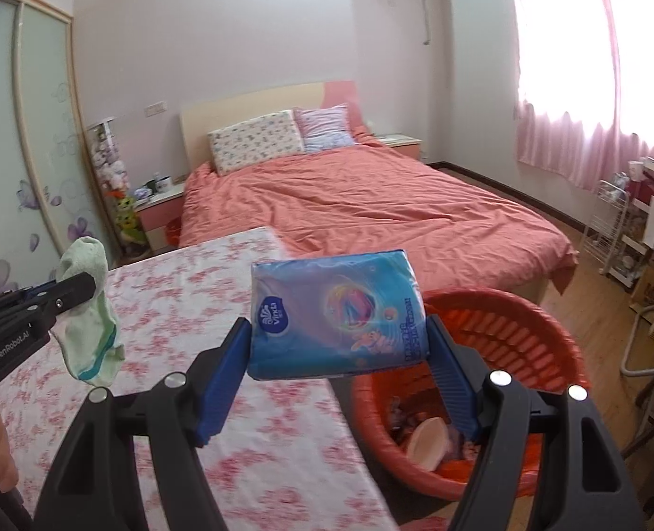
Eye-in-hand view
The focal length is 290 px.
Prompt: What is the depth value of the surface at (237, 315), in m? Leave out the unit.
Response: 0.371

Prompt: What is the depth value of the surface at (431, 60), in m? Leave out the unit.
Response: 2.315

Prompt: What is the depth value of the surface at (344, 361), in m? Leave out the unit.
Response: 0.106

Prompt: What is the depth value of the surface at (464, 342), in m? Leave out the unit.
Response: 0.399

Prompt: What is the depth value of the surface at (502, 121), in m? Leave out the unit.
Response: 2.065

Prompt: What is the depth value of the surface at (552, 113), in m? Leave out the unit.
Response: 1.520

